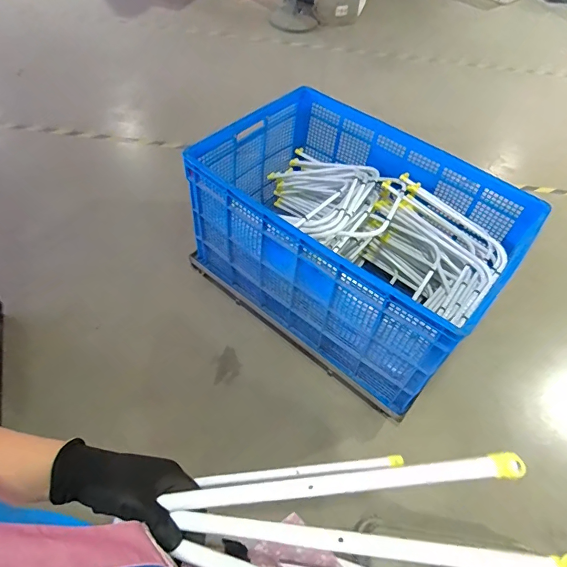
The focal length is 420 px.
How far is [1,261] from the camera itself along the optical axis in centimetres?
198.6

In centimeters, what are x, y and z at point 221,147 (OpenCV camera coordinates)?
(-23.3, -51.2, 157.2)

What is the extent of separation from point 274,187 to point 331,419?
45.73 inches

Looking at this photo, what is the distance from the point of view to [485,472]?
41.4cm

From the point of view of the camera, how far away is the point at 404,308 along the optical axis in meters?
1.159

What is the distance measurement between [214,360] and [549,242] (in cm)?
209.3

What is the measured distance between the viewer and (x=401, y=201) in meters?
1.633

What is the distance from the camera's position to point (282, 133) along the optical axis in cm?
181.7

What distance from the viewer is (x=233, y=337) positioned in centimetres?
181.1

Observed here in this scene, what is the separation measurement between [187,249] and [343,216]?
81.8 centimetres

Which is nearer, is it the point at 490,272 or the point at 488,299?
the point at 488,299

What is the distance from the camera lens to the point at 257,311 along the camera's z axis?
1.782 metres

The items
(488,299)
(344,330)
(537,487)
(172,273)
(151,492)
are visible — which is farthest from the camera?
(172,273)

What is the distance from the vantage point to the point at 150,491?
40.7cm

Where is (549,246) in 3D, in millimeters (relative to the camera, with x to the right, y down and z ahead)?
(1581, -218, 2478)

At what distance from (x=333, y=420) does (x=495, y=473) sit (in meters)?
1.716

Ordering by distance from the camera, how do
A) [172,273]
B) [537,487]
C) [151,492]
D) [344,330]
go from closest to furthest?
[151,492], [344,330], [537,487], [172,273]

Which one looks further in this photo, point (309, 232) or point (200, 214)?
point (200, 214)

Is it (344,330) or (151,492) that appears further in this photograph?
(344,330)

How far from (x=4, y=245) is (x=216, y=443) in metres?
1.406

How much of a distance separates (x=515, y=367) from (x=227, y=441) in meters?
1.268

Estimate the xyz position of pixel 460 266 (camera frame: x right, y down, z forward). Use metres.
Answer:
(0.662, -0.065, 1.562)

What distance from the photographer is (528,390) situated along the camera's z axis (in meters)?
1.736
